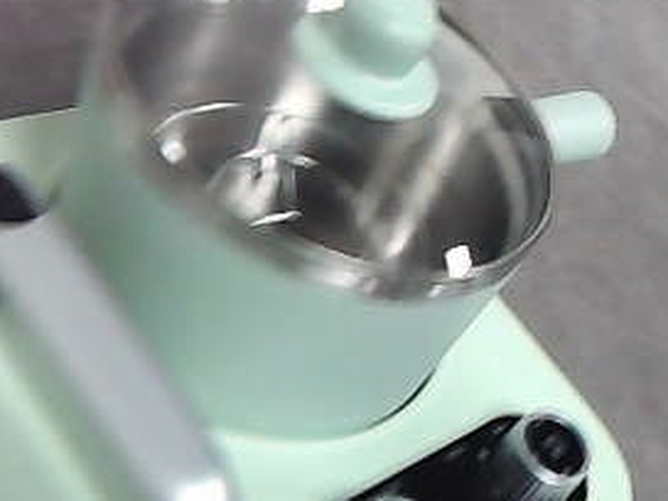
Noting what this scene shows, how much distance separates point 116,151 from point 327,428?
0.385ft

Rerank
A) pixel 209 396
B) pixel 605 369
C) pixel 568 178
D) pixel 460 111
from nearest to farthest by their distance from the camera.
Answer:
pixel 209 396 → pixel 460 111 → pixel 605 369 → pixel 568 178

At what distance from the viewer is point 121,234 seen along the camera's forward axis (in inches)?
14.06

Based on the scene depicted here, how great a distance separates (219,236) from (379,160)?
0.071m

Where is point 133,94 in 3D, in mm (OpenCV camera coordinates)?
(-58, -46, 352)

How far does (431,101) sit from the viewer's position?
36.3 cm

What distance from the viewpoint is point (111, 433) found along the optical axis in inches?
11.60

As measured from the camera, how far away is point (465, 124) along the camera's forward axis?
1.348 ft

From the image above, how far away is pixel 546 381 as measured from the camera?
18.06 inches

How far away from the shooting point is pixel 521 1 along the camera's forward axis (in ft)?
2.551

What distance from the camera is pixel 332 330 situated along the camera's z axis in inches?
13.70

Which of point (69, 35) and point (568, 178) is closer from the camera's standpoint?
point (69, 35)

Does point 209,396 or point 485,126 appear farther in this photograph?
point 485,126

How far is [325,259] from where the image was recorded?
1.086 feet

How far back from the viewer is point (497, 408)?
43.8 centimetres

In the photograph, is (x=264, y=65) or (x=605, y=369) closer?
(x=264, y=65)

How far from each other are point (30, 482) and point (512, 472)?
17.4 cm

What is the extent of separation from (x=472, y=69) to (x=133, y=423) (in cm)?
19.9

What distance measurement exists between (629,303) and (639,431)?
0.294 feet

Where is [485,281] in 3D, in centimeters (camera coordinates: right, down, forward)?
(4.8, 1.0, 35.8)

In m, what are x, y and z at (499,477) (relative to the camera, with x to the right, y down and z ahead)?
(0.061, 0.085, 0.409)

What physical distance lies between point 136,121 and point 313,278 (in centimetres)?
6.9

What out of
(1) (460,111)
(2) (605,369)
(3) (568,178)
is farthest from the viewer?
(3) (568,178)
